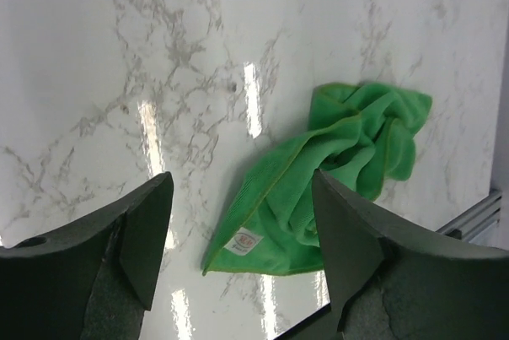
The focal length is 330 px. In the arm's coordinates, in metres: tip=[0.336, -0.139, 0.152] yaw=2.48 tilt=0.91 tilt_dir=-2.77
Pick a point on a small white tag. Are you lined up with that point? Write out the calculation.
Small white tag: pixel (243, 240)
Where the gripper would land, going straight down: (146, 143)
Gap right in the picture ~ 0.080 m
Gap up in the picture ~ -0.096 m
Picture right, in the arm's axes = (cos(yaw), sin(yaw)) = (cos(2.48), sin(2.48)) = (-0.789, 0.614)
Picture up, in the arm's axes = (-sin(yaw), cos(yaw)) = (-0.614, -0.789)
Move = gap right * picture right + gap up * picture up = 0.080 * (-0.789, 0.614) + (-0.096) * (-0.614, -0.789) = (-0.004, 0.125) m
Target = tip + move = (0.336, -0.139) + (-0.004, 0.125) = (0.332, -0.014) m
Length of the move = sqrt((-0.004)**2 + 0.125**2) = 0.125 m
Lined up (within 0.02 m)? 0.125 >= 0.02, so no
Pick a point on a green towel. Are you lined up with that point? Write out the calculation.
Green towel: pixel (363, 126)
Where the gripper would land, going straight down: (146, 143)
Gap right in the picture ~ 0.244 m
Gap up in the picture ~ 0.000 m
Picture right, in the arm's axes = (cos(yaw), sin(yaw)) = (cos(2.48), sin(2.48)) = (-0.789, 0.614)
Picture up, in the arm's axes = (-sin(yaw), cos(yaw)) = (-0.614, -0.789)
Move = gap right * picture right + gap up * picture up = 0.244 * (-0.789, 0.614) + 0.000 * (-0.614, -0.789) = (-0.193, 0.150) m
Target = tip + move = (0.336, -0.139) + (-0.193, 0.150) = (0.143, 0.011) m
Length of the move = sqrt((-0.193)**2 + 0.150**2) = 0.244 m
Lined up (within 0.02 m)? 0.244 >= 0.02, so no
